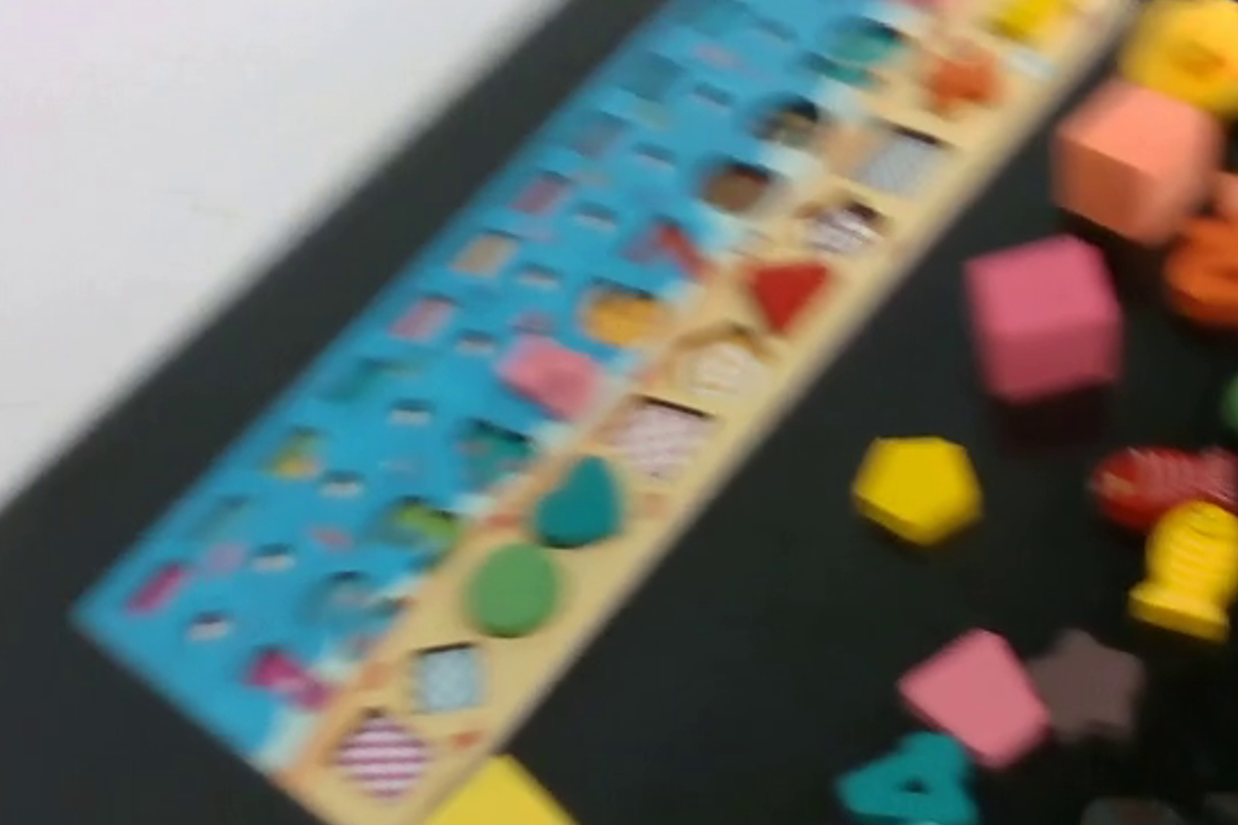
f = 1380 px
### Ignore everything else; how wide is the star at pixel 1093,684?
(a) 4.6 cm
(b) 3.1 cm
b

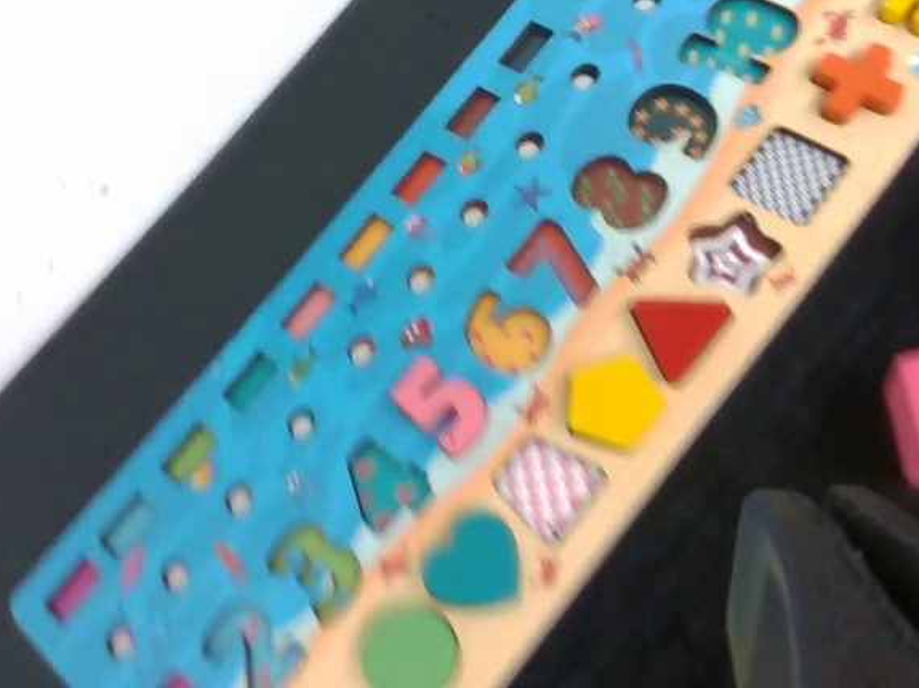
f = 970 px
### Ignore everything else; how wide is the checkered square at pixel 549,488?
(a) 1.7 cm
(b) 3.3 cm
b

